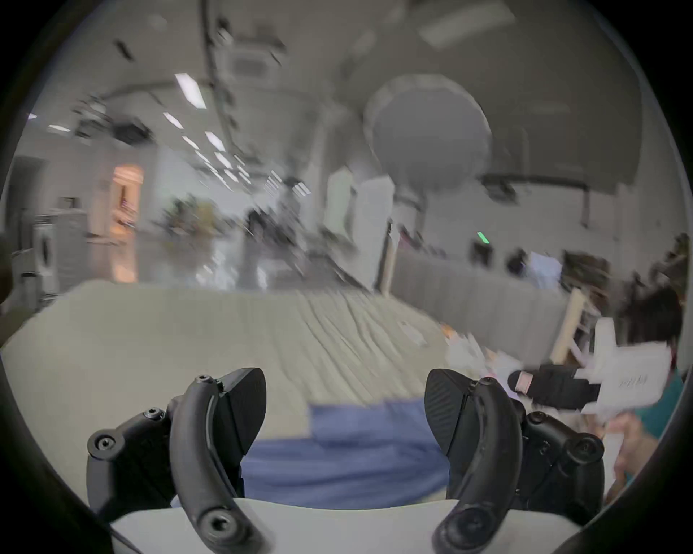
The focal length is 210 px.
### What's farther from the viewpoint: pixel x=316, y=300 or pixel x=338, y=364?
pixel x=316, y=300

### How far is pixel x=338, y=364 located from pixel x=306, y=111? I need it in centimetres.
764.0 centimetres

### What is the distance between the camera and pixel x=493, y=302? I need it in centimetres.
79.4 centimetres

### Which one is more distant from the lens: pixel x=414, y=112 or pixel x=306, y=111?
pixel x=306, y=111

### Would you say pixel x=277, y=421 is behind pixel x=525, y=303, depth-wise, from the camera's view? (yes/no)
no

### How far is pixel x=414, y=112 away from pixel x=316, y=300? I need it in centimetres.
132.4 centimetres

